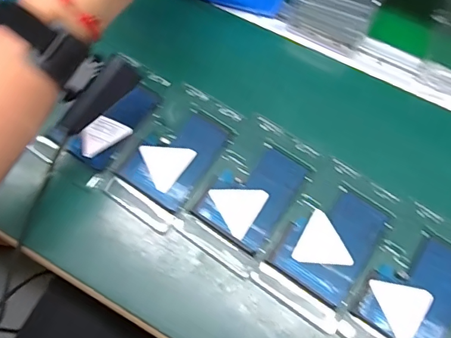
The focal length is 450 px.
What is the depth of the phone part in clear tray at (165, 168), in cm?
40.3
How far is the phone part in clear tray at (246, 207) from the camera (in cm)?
38.0
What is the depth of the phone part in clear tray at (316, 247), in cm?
36.5
